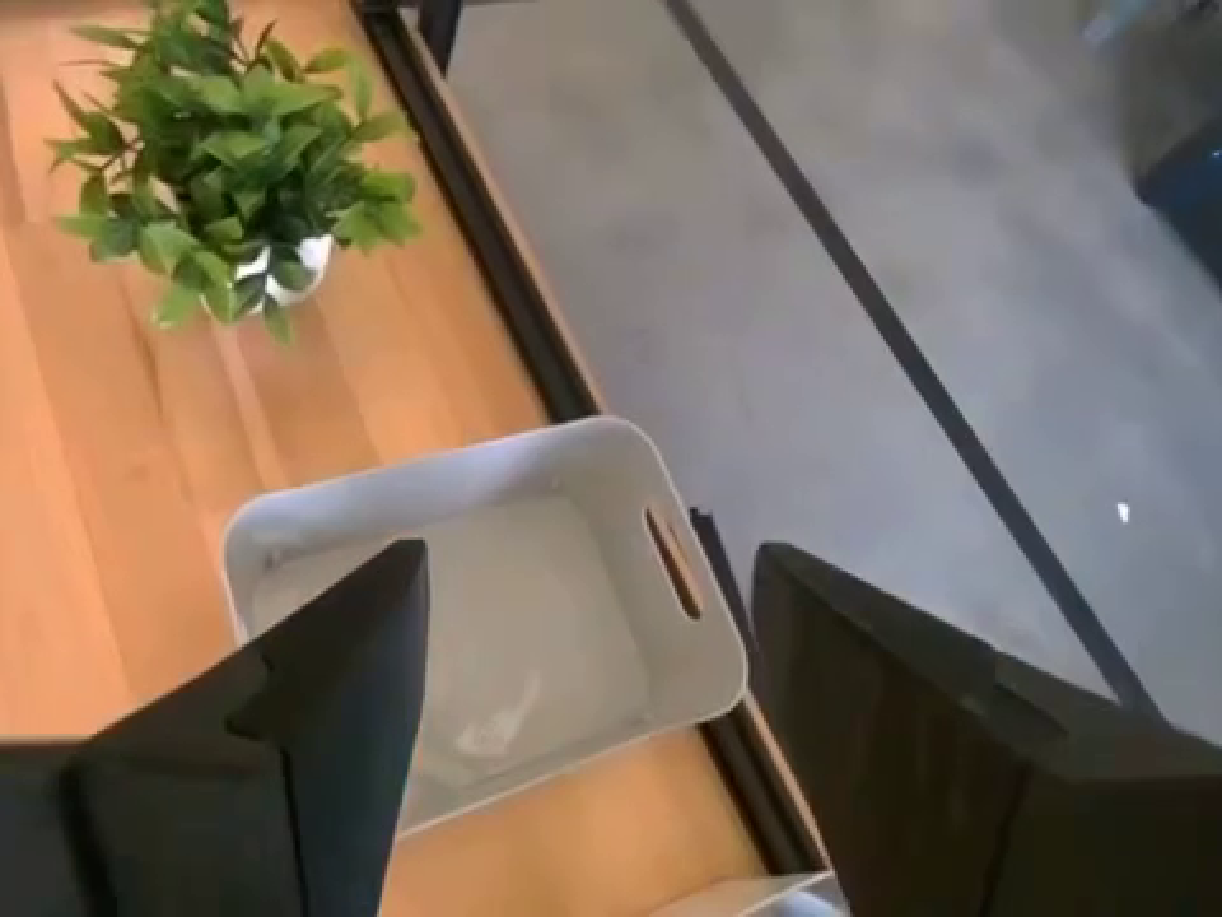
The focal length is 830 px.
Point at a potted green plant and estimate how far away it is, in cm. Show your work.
Pixel: (230, 187)
Endpoints: (52, 145), (413, 190)
Size in pixels = sqrt((413 - 52)^2 + (190 - 145)^2) = 364 px
True size: about 14.5 cm
Distance from the camera = focal length * true size / size in pixels = 830 * 14.5 / 364 = 33.1 cm
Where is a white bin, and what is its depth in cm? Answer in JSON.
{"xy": [581, 663], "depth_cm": 40.4}
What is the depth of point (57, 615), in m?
0.359
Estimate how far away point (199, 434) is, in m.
0.408
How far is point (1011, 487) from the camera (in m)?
1.652
